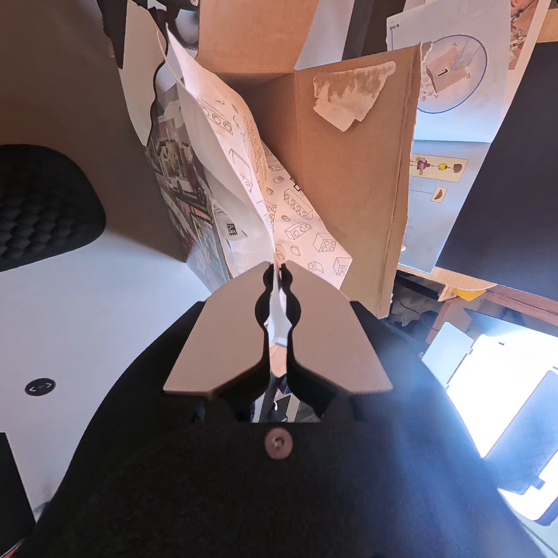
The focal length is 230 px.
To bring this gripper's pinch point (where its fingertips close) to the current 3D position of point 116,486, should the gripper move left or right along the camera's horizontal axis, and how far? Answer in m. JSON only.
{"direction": "left", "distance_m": 0.030}

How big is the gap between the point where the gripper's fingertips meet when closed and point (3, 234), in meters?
0.36

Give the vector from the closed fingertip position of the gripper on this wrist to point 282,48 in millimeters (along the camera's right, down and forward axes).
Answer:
(3, -134, 0)

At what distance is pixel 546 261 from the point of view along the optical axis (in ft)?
1.02

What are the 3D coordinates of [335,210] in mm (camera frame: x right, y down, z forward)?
(50, -60, 206)

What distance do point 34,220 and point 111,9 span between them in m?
0.25

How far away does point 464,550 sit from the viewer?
0.04 meters

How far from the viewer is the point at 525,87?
28.8 centimetres

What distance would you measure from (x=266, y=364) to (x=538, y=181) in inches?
16.98

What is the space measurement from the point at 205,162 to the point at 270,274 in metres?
0.08

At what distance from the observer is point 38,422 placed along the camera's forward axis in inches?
15.65

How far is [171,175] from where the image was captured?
23.6cm

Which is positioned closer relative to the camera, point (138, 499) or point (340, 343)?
point (138, 499)

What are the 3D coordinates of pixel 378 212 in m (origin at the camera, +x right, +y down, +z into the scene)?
(0.080, -0.053, 0.189)

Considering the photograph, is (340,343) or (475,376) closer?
(340,343)

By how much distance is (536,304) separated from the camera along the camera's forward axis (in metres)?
1.86

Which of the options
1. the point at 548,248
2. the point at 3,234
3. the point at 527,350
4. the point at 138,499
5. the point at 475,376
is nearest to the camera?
the point at 138,499

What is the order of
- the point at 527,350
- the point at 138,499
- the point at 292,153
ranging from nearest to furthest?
1. the point at 138,499
2. the point at 292,153
3. the point at 527,350

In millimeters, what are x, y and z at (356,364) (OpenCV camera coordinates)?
(23, 26, 70)

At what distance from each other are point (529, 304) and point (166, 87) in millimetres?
2733

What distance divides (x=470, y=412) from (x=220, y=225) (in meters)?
0.60

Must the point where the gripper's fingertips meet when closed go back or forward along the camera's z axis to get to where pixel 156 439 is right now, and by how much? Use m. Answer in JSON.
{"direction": "back", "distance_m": 0.091}

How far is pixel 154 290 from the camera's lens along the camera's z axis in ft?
1.38

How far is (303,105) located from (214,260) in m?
0.14

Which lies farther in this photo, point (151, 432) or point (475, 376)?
point (475, 376)

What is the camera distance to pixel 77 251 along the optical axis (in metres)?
0.34

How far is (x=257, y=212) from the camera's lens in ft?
0.42
